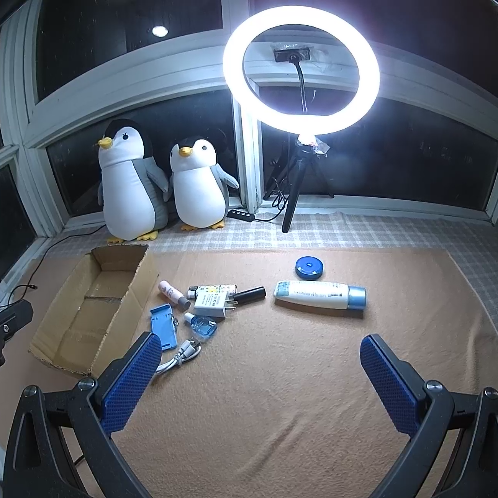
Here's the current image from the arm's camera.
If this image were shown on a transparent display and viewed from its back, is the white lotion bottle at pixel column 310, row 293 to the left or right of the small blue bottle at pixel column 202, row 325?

Left

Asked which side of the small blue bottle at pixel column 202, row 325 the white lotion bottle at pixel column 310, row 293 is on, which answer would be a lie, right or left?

Left

